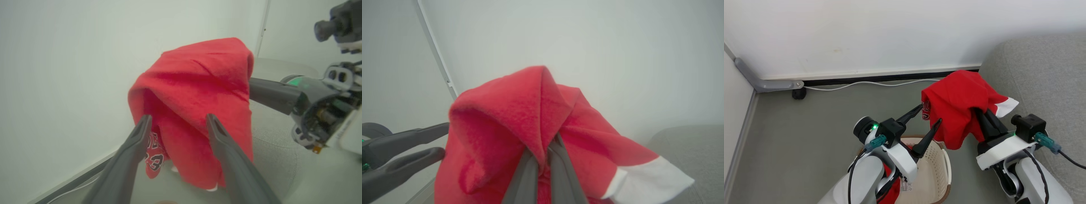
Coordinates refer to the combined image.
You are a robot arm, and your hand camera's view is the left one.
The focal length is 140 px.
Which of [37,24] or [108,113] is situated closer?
[37,24]

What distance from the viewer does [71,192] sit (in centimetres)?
56.7

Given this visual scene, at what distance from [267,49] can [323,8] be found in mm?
524

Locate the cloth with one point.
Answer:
(197, 85)

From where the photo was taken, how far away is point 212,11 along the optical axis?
2.749ft

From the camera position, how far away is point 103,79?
1.750ft

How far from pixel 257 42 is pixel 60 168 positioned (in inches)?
76.66

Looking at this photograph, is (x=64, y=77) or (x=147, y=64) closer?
(x=64, y=77)

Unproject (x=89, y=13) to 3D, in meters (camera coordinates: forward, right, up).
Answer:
(0.422, -0.296, 0.299)

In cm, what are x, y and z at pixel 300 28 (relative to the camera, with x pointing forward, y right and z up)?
(121.3, 108.8, 72.8)

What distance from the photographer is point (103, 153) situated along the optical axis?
2.157ft

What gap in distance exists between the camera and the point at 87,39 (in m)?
0.45

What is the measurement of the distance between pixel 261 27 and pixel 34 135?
197.2 centimetres

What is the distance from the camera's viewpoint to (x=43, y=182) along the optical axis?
49.7 centimetres

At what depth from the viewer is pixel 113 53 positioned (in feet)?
1.71

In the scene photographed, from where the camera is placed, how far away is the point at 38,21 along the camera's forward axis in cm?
34.5

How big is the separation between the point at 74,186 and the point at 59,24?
0.64m

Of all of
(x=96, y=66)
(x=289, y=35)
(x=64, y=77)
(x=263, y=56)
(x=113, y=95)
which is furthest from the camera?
(x=263, y=56)
